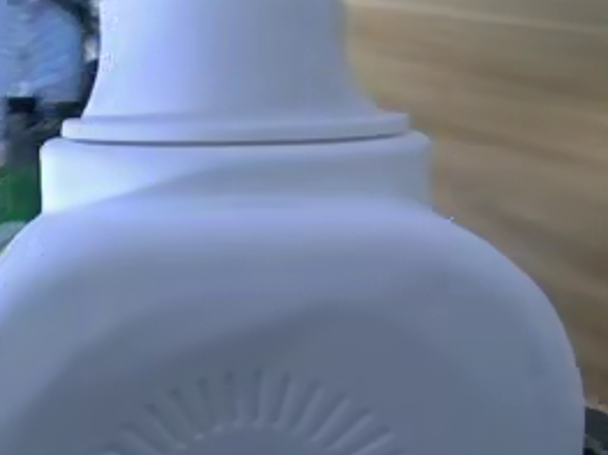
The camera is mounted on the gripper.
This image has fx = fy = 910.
1. From the camera, how far is the spot at (x=343, y=112)?
8.4 cm
2. From the camera, how far is the spot at (x=544, y=167)?
41.1 cm
3. From the camera, how far is the spot at (x=236, y=84)?
7.9 cm
4. From the camera, how far is the spot at (x=315, y=70)?
8.2 cm
